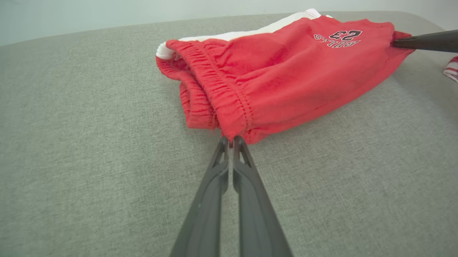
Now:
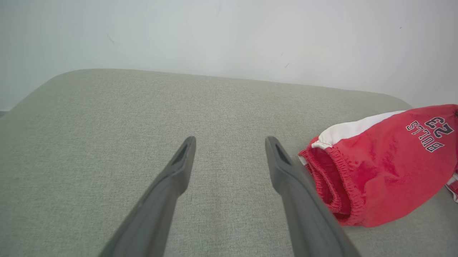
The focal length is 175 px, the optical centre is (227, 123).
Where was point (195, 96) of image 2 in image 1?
[146, 63]
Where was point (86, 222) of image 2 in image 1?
out of view
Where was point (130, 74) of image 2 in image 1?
[36, 45]
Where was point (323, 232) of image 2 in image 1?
on the gripper
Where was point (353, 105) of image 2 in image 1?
hidden
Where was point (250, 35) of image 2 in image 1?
out of view
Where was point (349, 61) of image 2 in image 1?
out of view
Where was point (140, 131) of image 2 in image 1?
[51, 159]
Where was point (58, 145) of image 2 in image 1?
out of view
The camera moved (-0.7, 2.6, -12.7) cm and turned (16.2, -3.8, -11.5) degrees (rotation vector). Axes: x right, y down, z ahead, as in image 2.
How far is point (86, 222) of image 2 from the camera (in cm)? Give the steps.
Same point in image 1: out of view, so can't triangulate
Depth by eye ≈ 16.9 cm
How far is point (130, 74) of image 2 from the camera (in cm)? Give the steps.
Same point in image 1: (36, 45)
Lens distortion: too large to triangulate
Depth by eye ≈ 40.0 cm
